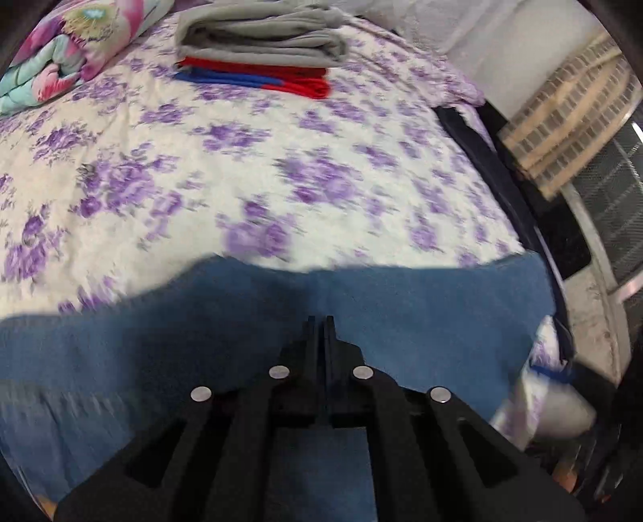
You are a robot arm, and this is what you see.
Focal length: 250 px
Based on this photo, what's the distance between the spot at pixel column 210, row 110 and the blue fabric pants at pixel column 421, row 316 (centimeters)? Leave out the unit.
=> 25.5
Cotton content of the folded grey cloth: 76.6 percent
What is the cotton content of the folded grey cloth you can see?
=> 76.6 percent
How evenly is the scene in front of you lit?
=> The middle is bright and clear, while the corners and edges are darker.
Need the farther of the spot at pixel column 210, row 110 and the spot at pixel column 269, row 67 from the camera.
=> spot at pixel column 269, row 67
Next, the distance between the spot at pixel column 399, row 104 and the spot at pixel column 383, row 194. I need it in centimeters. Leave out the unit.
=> 35.4
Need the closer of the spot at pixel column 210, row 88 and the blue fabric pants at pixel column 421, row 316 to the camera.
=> blue fabric pants at pixel column 421, row 316
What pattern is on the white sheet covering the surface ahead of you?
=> Purple flowers
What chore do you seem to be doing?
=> Folding laundry
